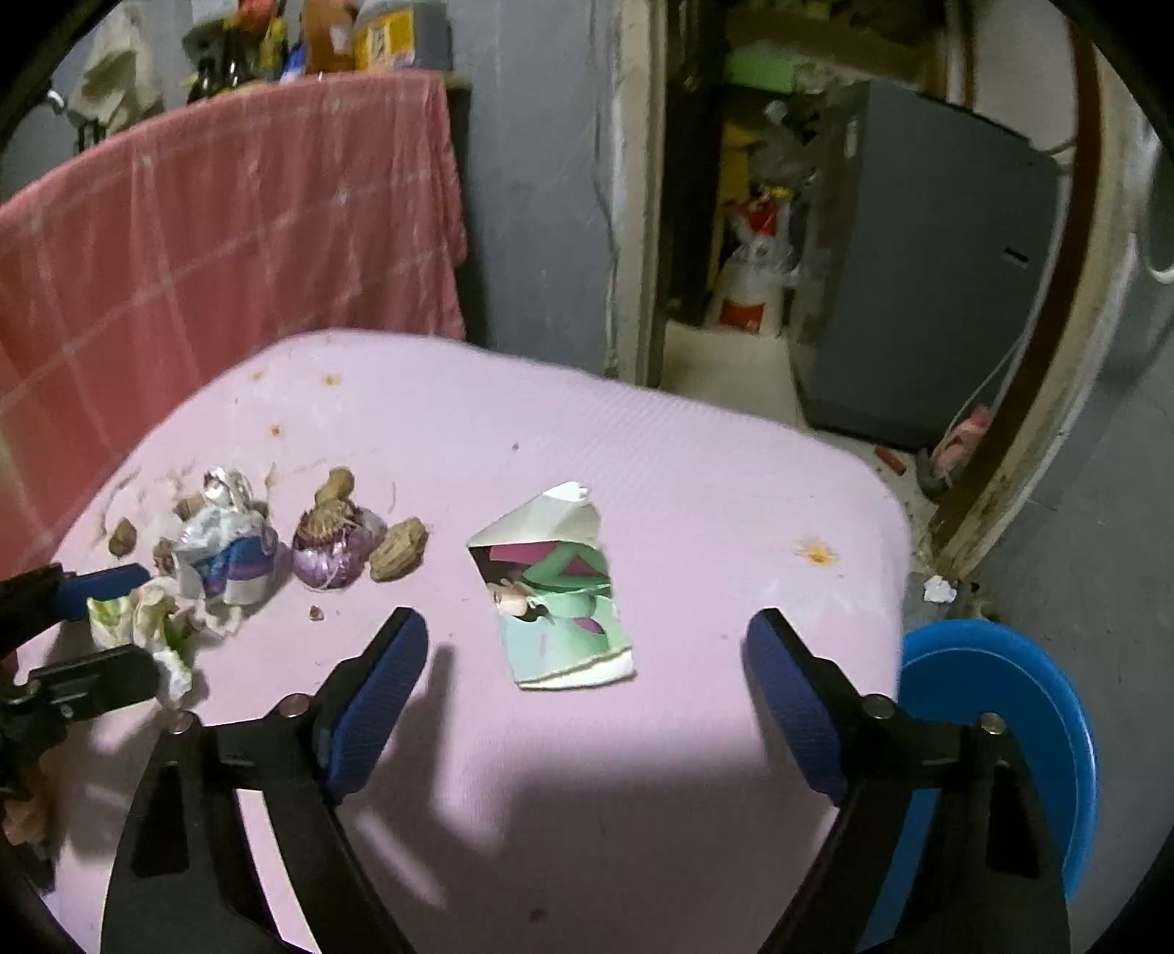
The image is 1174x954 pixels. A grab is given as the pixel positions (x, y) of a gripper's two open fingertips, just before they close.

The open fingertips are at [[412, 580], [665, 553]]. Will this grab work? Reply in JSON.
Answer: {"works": true}

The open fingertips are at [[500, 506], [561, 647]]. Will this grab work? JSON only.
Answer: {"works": true}

